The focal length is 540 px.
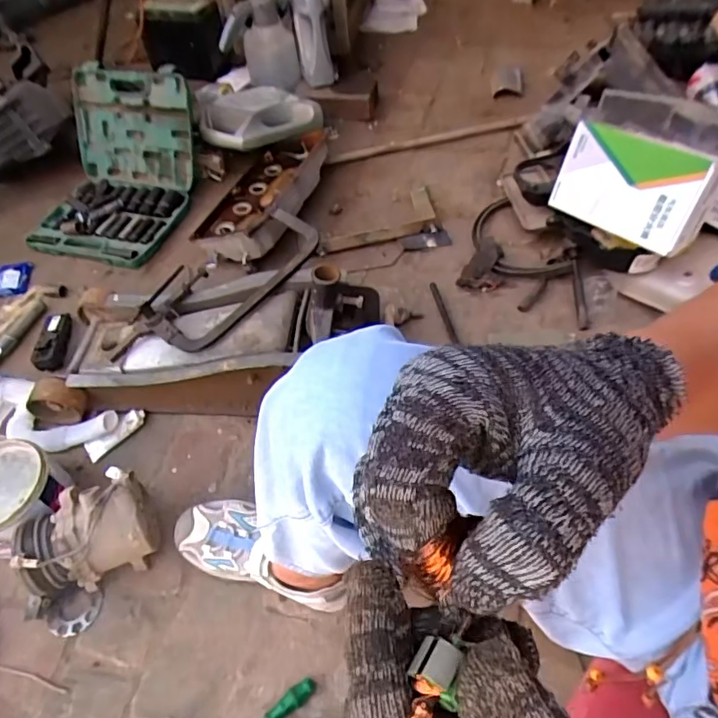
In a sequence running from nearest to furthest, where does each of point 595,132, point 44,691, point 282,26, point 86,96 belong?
point 44,691 < point 595,132 < point 86,96 < point 282,26

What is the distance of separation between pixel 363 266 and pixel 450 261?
7.20 inches

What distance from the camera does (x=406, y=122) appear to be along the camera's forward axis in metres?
1.505

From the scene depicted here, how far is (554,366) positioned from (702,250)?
92.6 cm

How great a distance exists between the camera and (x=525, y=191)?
1.116m

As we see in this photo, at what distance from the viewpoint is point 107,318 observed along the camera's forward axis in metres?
1.034

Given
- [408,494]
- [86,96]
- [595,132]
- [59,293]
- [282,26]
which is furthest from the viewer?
[282,26]

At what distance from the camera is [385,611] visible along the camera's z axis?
6.24 inches

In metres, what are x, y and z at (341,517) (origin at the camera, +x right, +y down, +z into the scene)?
(-0.013, 0.113, 0.389)

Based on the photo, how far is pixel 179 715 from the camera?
0.676 metres

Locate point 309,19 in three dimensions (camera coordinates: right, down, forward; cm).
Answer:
(-13.9, -95.1, 152.2)

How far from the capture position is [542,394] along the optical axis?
17.7 cm

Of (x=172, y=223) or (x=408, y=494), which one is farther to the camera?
(x=172, y=223)

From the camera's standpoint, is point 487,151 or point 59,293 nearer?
point 59,293

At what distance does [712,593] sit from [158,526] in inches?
27.16

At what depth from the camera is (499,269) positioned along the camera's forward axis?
110.0 centimetres

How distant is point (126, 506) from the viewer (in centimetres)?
73.1

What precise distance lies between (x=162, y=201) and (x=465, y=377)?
129.0cm

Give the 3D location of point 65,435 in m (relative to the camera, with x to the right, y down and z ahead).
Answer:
(-0.495, 0.130, 0.917)

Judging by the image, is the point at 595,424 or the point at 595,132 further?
the point at 595,132

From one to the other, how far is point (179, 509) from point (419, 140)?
43.04 inches

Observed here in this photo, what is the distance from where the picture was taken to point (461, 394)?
17.2cm

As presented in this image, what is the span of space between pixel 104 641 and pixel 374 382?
64.8cm
